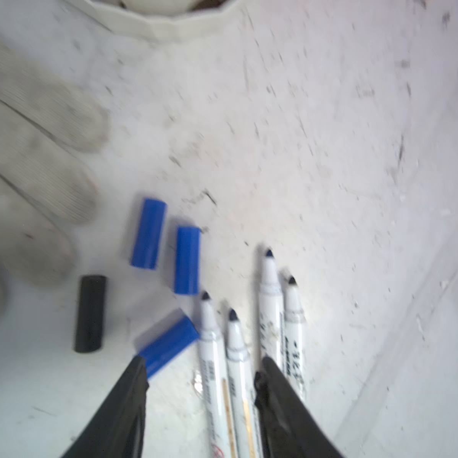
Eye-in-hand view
shift to point the jaws at the grey-white glove: left by 3.8 inches, up by 2.3 inches
fingertip distance (the black cap): 2.6 inches
forward reach from the gripper tips to the grey-white glove: 2.6 inches
